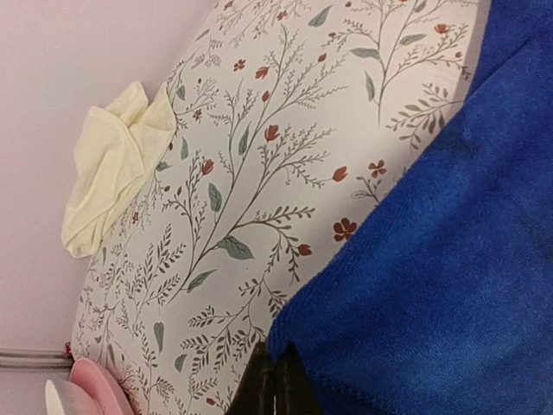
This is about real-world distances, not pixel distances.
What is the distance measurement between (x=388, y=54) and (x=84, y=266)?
1.584 ft

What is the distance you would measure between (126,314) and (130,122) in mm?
235

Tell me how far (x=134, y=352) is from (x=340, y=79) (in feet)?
1.13

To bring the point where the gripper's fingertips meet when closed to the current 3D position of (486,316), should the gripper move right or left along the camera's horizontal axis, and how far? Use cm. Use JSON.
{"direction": "right", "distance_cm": 9.5}

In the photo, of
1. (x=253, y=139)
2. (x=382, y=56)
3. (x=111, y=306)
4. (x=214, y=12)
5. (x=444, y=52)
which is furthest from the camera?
(x=214, y=12)

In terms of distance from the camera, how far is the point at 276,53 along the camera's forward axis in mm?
265

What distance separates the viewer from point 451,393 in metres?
0.10

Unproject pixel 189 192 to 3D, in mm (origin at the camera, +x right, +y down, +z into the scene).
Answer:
(-83, -11, 281)

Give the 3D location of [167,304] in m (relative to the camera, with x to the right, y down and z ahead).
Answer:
(-0.104, 0.098, 0.262)

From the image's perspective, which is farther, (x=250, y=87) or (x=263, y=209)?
(x=250, y=87)

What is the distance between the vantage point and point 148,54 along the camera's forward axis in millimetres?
357

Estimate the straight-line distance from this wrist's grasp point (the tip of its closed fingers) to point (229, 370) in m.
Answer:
0.14

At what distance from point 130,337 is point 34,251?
0.681 ft

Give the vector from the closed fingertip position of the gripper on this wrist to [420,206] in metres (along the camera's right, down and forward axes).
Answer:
(0.064, -0.051, 0.026)

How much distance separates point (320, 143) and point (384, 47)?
0.10 m

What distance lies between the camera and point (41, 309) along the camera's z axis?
356 millimetres

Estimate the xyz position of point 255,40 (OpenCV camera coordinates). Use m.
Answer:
(-0.021, -0.178, 0.288)

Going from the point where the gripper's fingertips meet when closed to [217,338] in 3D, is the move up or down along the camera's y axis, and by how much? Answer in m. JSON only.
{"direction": "down", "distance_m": 0.058}

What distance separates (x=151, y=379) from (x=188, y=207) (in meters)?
0.19

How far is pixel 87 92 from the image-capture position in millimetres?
318

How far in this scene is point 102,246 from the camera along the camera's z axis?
367mm

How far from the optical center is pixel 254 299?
0.21 m

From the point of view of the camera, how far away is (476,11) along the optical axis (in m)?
0.16

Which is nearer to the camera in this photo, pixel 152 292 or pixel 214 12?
pixel 152 292

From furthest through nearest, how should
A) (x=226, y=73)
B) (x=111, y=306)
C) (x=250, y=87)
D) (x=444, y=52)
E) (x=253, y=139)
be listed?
(x=111, y=306), (x=226, y=73), (x=250, y=87), (x=253, y=139), (x=444, y=52)

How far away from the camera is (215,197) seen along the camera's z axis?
25.8 centimetres

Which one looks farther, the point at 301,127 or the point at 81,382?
the point at 81,382
